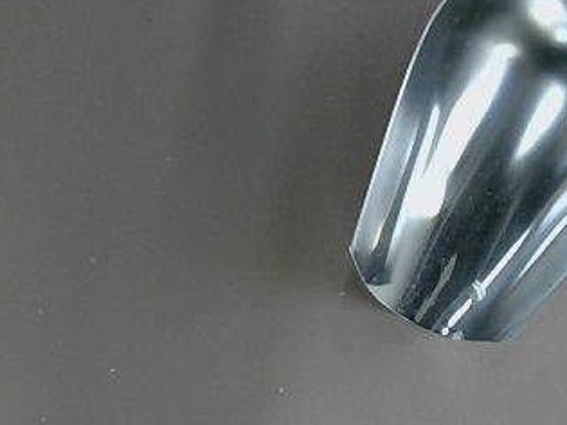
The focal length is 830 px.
How far is it from the surface at 443,267 over to the surface at 270,310?
Answer: 70 mm
In this photo, does the surface at 270,310 lie less than 600 mm from the point the shot was taken from? Return a boolean.
Answer: True
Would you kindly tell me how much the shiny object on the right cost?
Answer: I'm sorry, but I can't tell its price from the photo.
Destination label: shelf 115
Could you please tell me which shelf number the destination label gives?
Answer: The destination label gives shelf 115.
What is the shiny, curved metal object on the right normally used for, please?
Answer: It looks like a scoop, which is normally used for picking up and transferring loose items such as ice, grains or powder.
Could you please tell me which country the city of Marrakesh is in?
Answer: Marrakesh is in Morocco.
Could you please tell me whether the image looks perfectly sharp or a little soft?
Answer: A little soft and grainy.
Tell me the distance from the viewpoint to the surface at 20,60.
Answer: 344 mm
What distance separates the metal scoop seen at 526,139 from the camera?
Answer: 302 mm
